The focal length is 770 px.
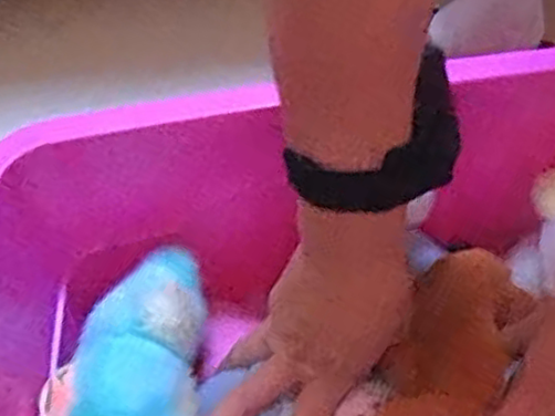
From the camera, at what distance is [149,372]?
40.1cm

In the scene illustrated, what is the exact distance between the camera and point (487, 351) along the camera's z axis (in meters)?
0.458

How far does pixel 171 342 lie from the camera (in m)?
0.422

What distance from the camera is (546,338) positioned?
43.8cm

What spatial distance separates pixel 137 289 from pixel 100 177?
8.7 cm

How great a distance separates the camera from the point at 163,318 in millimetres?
428

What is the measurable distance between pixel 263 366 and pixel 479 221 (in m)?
0.180

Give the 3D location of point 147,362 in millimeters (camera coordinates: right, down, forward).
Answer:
(-67, 81, 405)

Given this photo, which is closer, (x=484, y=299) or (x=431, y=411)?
(x=431, y=411)

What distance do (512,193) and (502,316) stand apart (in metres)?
0.091

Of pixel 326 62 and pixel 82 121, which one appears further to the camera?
pixel 82 121

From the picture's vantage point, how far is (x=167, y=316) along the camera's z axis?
428 millimetres

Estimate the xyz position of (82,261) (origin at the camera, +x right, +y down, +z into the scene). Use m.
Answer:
(-0.121, 0.034, 0.490)

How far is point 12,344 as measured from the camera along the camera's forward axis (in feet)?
1.511

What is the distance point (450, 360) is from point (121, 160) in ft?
0.802

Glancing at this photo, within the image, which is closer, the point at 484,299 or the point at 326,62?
the point at 326,62

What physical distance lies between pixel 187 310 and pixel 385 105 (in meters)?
0.170

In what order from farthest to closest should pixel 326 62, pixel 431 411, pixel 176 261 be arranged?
pixel 176 261, pixel 431 411, pixel 326 62

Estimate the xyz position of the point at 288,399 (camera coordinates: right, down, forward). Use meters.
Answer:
(0.006, 0.109, 0.435)

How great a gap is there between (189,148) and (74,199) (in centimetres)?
8.3

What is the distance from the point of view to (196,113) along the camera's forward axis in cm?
43.3

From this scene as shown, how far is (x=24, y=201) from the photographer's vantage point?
18.74 inches

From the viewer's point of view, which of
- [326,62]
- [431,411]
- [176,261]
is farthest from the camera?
[176,261]
